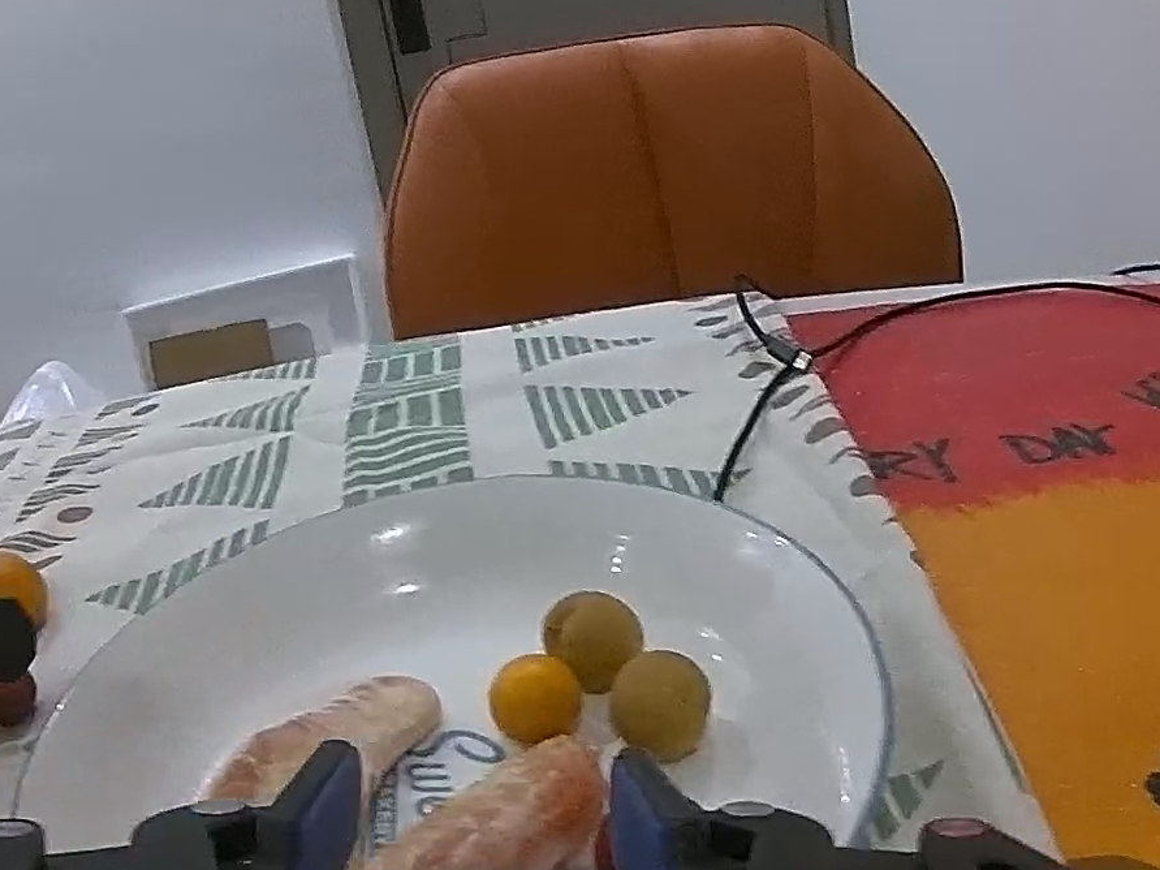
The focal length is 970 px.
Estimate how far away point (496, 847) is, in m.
0.193
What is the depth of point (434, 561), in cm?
29.8
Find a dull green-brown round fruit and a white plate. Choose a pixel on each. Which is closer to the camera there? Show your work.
Dull green-brown round fruit: at (586, 628), depth ≈ 24.9 cm
White plate: at (441, 581), depth ≈ 29.6 cm
Compare the depths: 24.9 < 29.6
Closer: dull green-brown round fruit
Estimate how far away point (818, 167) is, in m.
0.739
